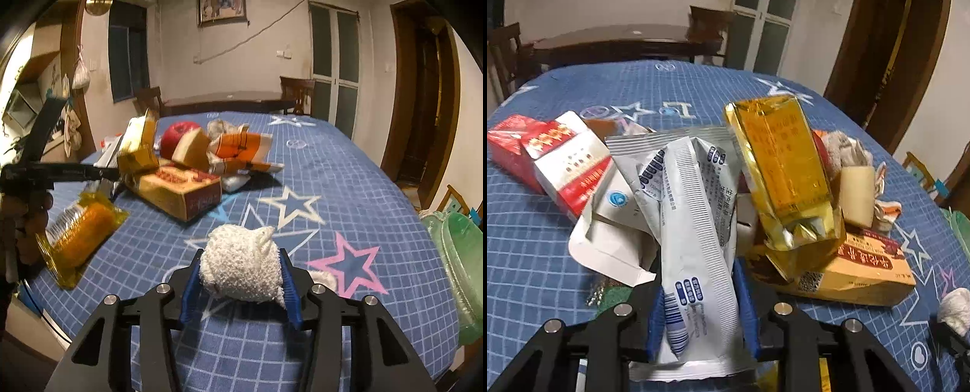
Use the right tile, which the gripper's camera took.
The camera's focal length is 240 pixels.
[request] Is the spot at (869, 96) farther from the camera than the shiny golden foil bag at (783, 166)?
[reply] Yes.
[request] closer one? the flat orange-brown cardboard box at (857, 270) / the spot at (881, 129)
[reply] The flat orange-brown cardboard box at (857, 270).
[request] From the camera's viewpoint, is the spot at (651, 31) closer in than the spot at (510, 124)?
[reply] No.
